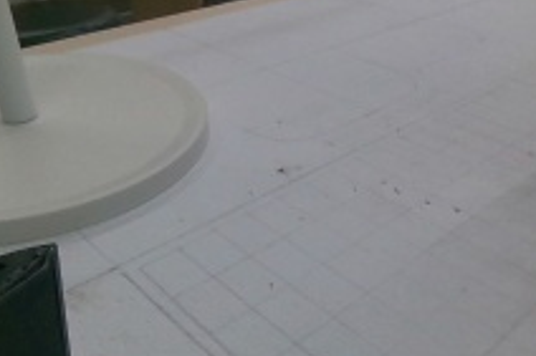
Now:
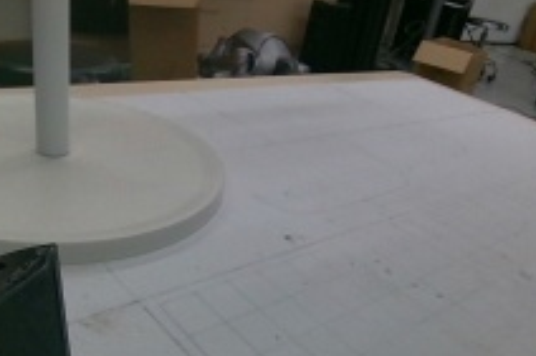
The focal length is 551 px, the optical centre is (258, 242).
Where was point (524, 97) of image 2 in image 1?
out of view
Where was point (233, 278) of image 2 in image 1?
[221, 226]
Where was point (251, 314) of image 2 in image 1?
[241, 263]
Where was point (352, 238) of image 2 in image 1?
[355, 160]
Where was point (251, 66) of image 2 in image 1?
out of view
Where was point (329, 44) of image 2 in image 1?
out of view
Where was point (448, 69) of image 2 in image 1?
out of view
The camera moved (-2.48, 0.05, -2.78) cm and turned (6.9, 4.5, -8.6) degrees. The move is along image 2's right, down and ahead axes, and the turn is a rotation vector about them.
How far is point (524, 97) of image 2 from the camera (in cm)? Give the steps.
Same point in image 1: out of view, so can't triangulate
Estimated depth ≈ 369.9 cm
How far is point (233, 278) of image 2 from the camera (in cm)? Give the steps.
Same point in image 1: (221, 226)
Lens distortion: small
Without the rotation = (221, 226) rotated by (-6.9, -4.5, 8.6) degrees = (175, 284)
Shift in x = 175 - 233 = -58 px
Pixels from centre = 175 - 258 = -83 px
Depth = (focal length × move right - pixels from centre × move ahead) / shift = (551 × (-2.48) - (-83) × (-2.78)) / (-58) = (-1366.48 - 230.74) / (-58) = -1597.22 / (-58) = 27.5 cm
